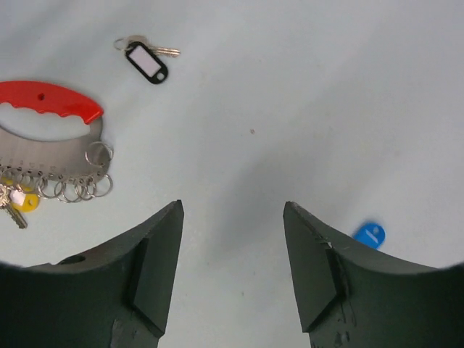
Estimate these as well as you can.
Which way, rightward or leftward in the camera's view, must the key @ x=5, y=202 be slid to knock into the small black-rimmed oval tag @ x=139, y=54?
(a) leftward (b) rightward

b

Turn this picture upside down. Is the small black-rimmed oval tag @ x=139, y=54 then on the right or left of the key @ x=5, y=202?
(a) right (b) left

b

